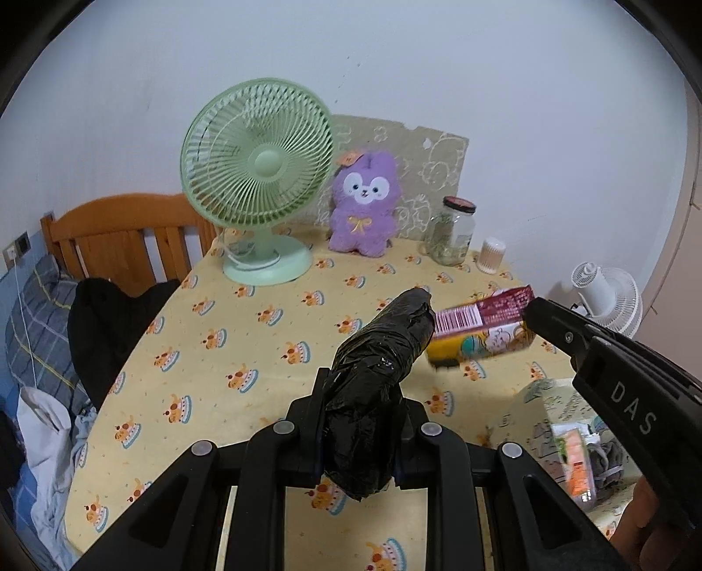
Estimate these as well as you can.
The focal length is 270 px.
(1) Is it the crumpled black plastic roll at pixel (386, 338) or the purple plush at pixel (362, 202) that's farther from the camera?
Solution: The purple plush.
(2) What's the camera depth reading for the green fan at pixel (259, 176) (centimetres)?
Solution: 29.0 cm.
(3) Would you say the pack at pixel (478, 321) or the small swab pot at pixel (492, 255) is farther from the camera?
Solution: The small swab pot.
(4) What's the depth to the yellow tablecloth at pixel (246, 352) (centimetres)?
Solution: 32.4 cm.
